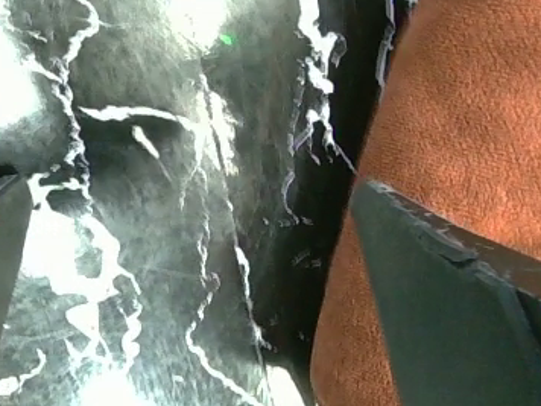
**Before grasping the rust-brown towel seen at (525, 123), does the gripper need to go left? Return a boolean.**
False

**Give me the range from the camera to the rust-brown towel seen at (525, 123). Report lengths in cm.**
Roughly 15.7 cm

